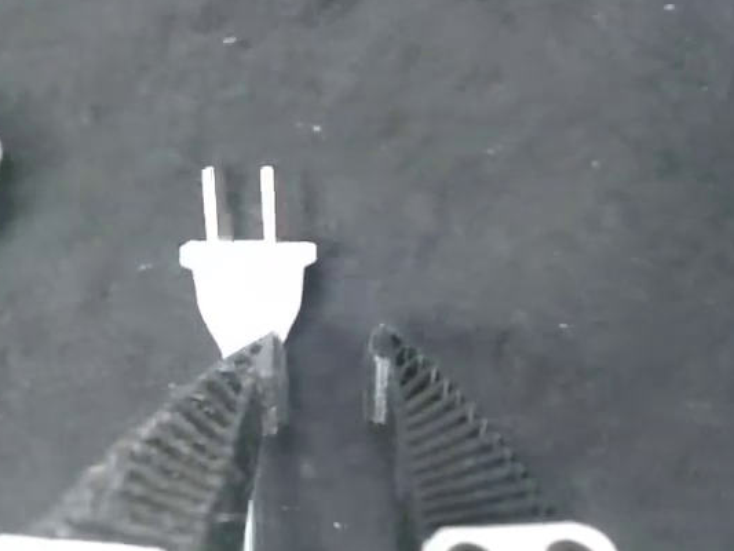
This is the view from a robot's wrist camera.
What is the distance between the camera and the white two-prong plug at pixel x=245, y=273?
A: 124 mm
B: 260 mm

A

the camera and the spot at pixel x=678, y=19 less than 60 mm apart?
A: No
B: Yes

A

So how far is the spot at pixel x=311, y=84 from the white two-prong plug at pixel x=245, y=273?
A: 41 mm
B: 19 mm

A

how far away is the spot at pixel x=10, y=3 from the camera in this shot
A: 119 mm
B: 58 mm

A

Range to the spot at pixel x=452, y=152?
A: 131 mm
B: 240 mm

A

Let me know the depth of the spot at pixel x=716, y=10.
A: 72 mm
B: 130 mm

B

